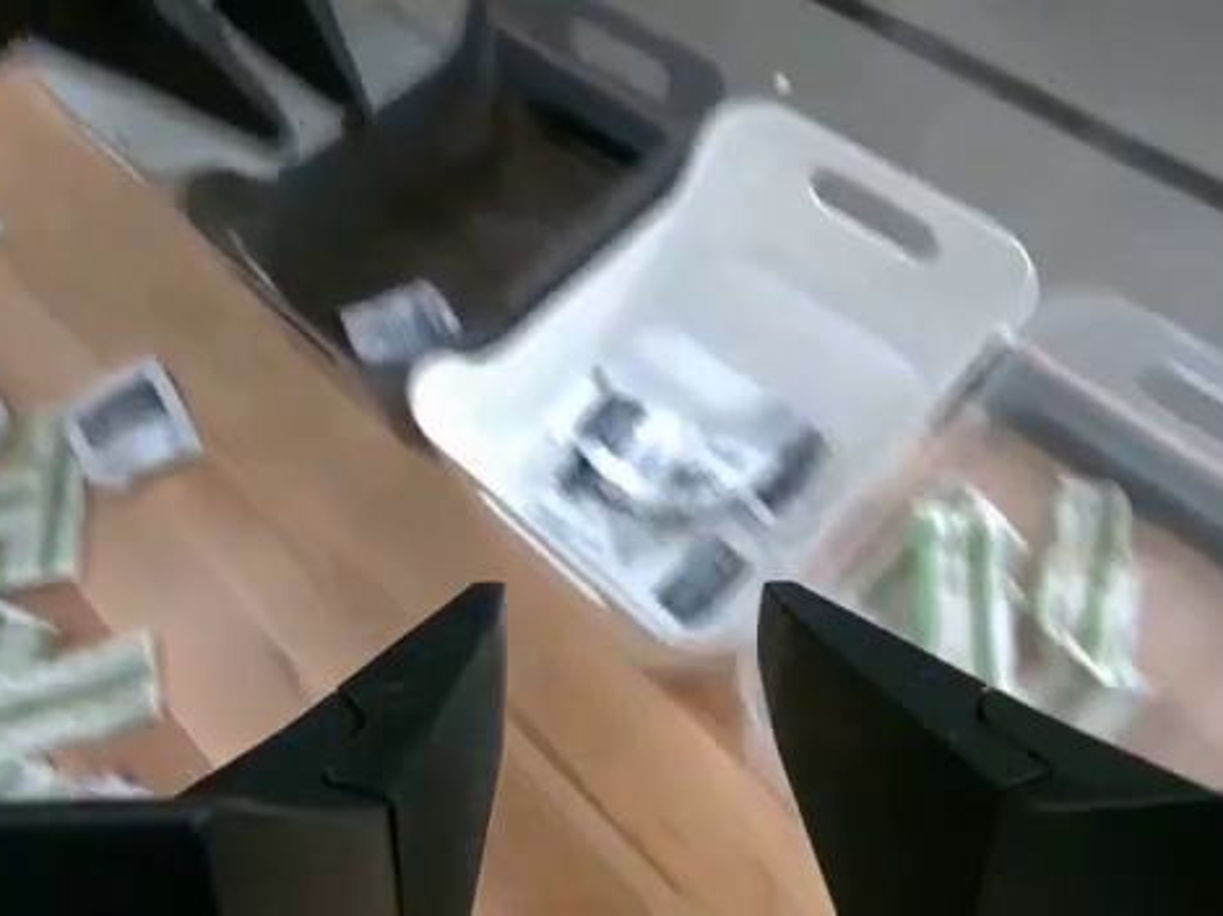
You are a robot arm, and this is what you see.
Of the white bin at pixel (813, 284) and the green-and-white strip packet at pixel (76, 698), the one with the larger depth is the white bin.
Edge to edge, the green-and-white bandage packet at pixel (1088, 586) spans 4 cm.
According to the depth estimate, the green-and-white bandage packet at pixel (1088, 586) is 30 cm from the camera.
